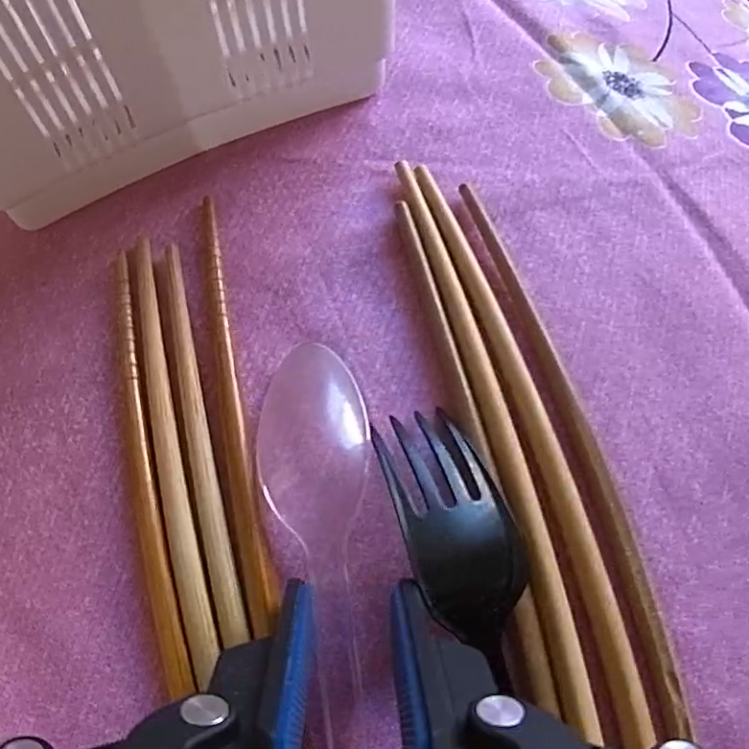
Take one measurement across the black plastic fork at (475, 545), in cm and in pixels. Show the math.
Physical size ≈ 2.5 cm
Edges: (412, 567), (518, 531)
Size in the image = sqrt((518 - 412)^2 + (567 - 531)^2) = 112 px
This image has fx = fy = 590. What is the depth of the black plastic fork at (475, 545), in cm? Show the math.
Distance = focal length * physical size / size in the image = 590 * 2.5 / 112 = 13.2 cm
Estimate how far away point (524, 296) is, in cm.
14.5
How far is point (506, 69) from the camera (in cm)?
17.1
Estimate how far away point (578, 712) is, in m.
0.119
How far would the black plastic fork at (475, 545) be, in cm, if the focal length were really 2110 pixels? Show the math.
Distance = focal length * physical size / size in the image = 2110 * 2.5 / 112 = 47.1 cm
